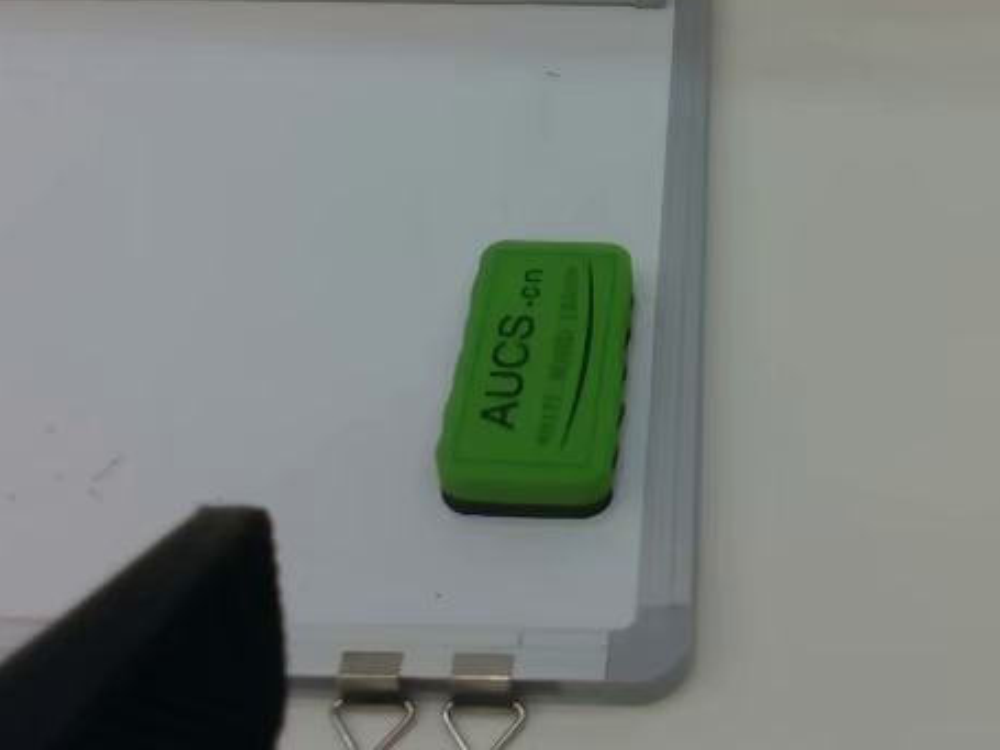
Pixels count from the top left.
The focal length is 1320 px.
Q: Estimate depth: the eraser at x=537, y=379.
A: 44.8 cm
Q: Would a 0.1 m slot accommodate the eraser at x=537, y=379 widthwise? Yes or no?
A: yes
